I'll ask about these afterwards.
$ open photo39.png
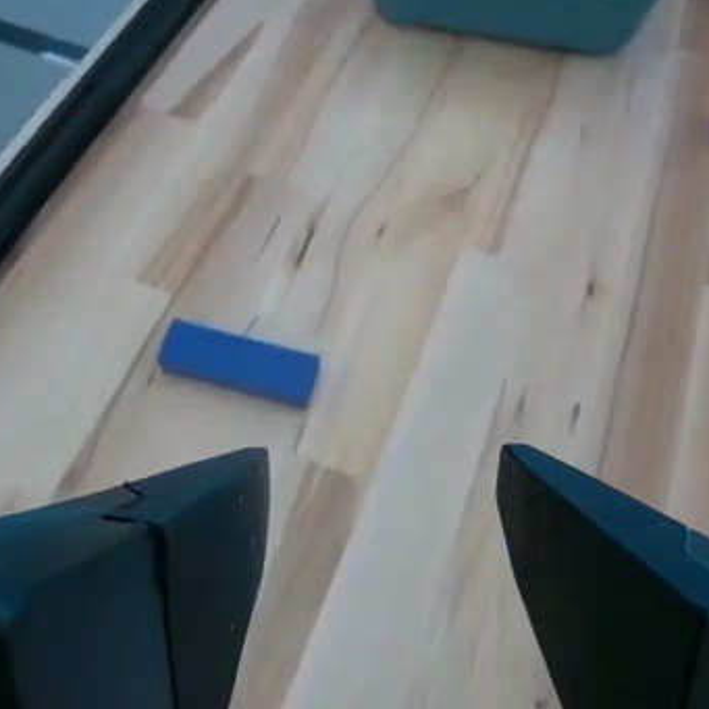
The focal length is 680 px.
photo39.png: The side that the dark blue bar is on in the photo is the left.
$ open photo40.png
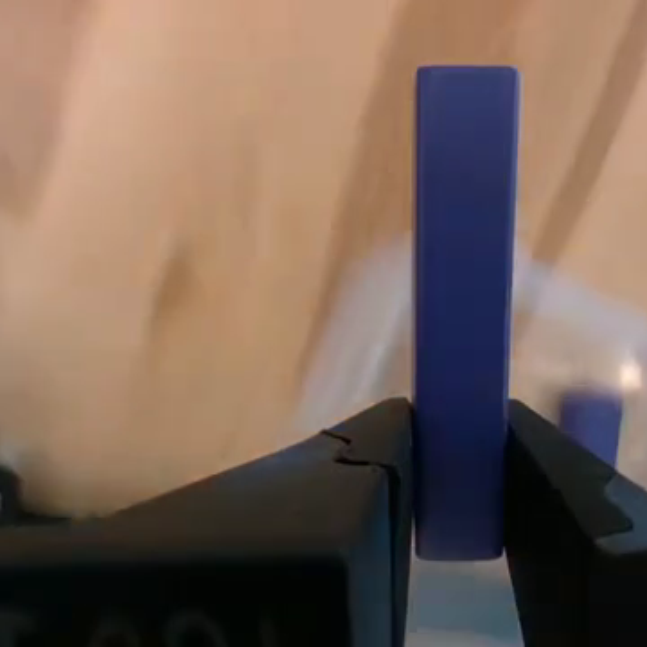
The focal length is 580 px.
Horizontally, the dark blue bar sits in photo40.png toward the right.
